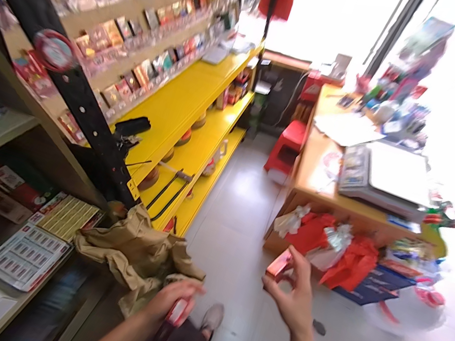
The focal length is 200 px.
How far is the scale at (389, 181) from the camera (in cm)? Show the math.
Edge pixels: (341, 162), (429, 194)
Actual size: about 42.1 cm
Size in pixels = sqrt((429 - 341)^2 + (194 - 162)^2) = 94 px
Distance from the camera = focal length * actual size / size in pixels = 200 * 42.1 / 94 = 89.6 cm
